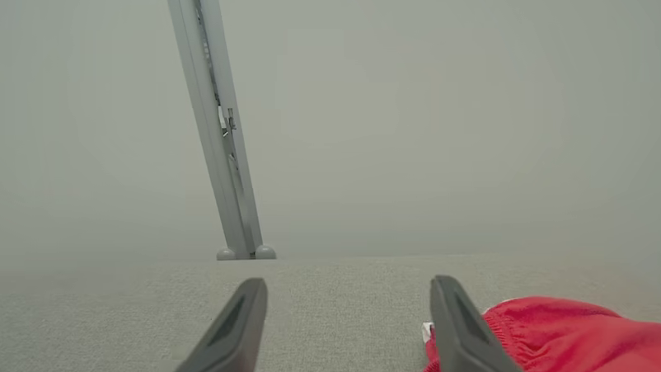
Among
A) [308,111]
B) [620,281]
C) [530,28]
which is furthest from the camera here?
[308,111]

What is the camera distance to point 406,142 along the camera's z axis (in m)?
0.701

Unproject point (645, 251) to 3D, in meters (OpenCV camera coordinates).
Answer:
(0.562, 0.113, 0.689)

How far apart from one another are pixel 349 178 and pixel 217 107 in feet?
0.844

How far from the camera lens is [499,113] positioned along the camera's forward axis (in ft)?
2.174

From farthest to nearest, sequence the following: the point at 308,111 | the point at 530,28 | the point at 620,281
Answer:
the point at 308,111 → the point at 530,28 → the point at 620,281

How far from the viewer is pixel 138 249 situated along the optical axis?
0.830 m

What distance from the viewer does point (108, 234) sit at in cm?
82.5

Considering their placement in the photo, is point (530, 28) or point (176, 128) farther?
point (176, 128)

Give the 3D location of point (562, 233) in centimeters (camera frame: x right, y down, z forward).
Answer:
(41.4, 8.3, 70.5)

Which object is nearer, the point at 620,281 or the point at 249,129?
the point at 620,281

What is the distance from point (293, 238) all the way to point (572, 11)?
576 mm

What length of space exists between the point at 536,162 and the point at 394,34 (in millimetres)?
310

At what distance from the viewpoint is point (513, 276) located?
0.414m

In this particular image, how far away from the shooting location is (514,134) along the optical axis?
2.192ft

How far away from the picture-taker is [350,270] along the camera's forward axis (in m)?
0.448

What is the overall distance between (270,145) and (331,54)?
183 mm

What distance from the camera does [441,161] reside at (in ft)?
2.301

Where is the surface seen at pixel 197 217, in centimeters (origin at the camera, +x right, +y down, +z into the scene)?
(-25.5, 6.1, 79.1)

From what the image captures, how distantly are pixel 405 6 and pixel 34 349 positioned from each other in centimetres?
62.4

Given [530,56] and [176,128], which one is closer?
[530,56]

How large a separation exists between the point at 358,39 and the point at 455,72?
0.519 ft

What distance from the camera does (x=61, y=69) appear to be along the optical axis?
730 mm
